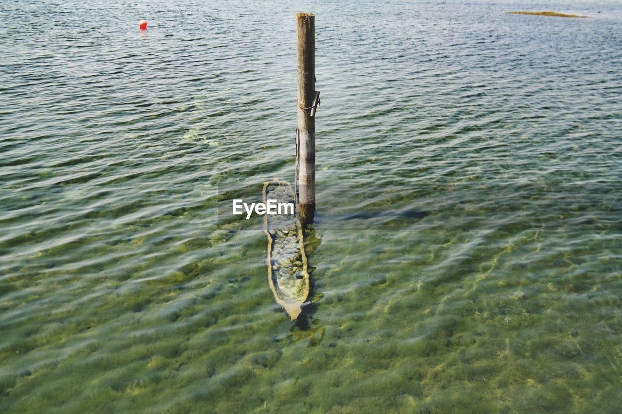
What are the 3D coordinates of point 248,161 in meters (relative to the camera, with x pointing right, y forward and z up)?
(-2.18, 15.25, 1.58)

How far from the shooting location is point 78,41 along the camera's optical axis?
34.0 meters

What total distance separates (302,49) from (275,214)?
4420 millimetres

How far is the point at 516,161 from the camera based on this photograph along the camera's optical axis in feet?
50.0

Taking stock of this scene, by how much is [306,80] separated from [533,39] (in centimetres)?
3699

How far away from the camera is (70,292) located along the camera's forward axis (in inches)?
347

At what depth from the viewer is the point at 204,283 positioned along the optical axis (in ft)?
30.4

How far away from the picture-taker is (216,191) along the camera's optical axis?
1305 centimetres

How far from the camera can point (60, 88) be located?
22.8m

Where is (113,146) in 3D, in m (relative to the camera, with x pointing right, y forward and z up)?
(-7.13, 15.91, 2.19)

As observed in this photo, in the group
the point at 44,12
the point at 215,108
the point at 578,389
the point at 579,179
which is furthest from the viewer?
the point at 44,12

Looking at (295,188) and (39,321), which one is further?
(295,188)

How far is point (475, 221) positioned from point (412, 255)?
101 inches

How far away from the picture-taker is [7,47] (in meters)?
31.1

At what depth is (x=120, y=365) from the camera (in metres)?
7.27

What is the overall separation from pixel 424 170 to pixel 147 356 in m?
10.3

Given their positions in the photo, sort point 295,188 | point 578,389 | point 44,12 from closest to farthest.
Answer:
point 578,389
point 295,188
point 44,12

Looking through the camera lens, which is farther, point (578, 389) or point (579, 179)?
point (579, 179)

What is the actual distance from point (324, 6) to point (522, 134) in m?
57.1

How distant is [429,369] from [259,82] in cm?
2070

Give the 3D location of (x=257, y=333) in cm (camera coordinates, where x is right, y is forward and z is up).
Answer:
(-98, 805, -231)

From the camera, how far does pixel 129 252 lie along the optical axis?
398 inches

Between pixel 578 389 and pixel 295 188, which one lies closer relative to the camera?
pixel 578 389
